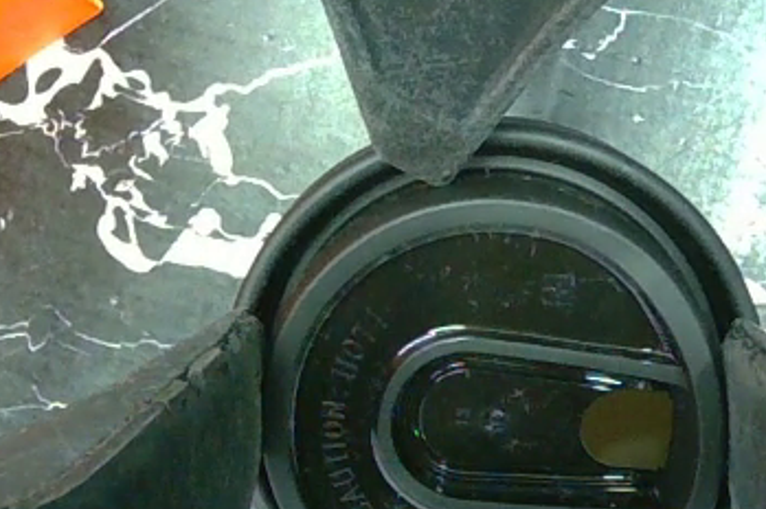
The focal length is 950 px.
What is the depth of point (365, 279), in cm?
13.7
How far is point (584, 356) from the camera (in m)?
0.14
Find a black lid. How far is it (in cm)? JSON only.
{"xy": [494, 310], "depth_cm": 13.8}
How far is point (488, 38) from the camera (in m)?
0.12
